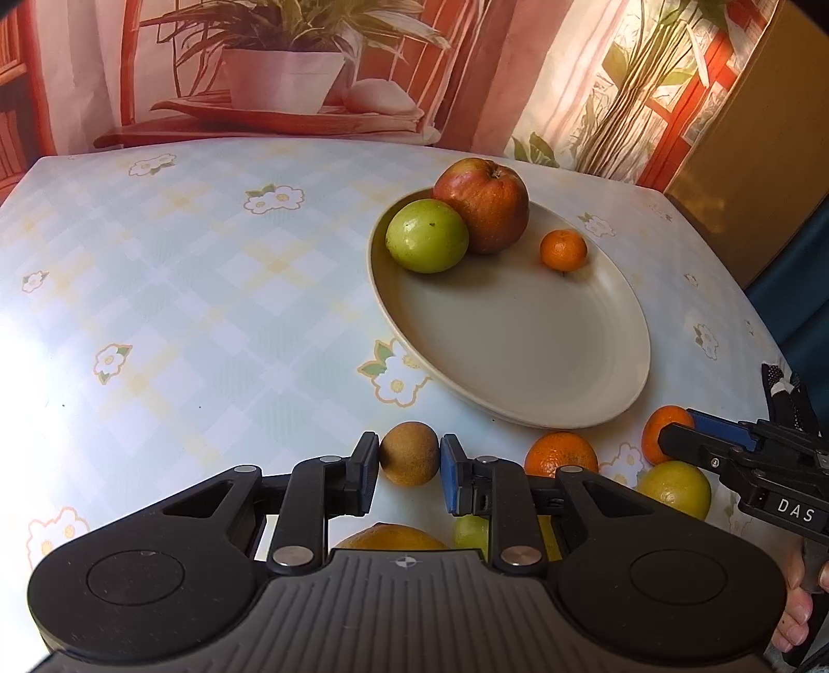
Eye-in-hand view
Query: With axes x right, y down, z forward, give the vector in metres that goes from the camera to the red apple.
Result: [0.048, -0.091, 0.228]
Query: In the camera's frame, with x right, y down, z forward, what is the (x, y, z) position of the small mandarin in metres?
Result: [0.114, -0.071, 0.257]
